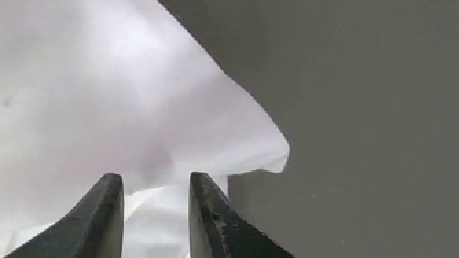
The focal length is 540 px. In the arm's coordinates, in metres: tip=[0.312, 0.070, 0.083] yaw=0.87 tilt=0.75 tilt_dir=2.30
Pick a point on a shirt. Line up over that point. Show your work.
Shirt: pixel (4, 94)
Where the gripper would land: (146, 164)
Gap right in the image ≈ -0.045 m
Gap up in the image ≈ 0.022 m
Image right, in the arm's axes = (cos(yaw), sin(yaw)) = (cos(0.87), sin(0.87)) = (0.645, 0.764)
Image up, in the arm's axes = (-sin(yaw), cos(yaw)) = (-0.764, 0.645)
Move = gap right × image right + gap up × image up = -0.045 × (0.645, 0.764) + 0.022 × (-0.764, 0.645) = (-0.046, -0.020) m
New position = tip + move = (0.312, 0.070) + (-0.046, -0.020) = (0.266, 0.050) m
Distance to move = √((-0.046)² + (-0.020)²) = 0.050 m
Lined up before the move (within 0.02 m)? 0.050 ≥ 0.02, so no
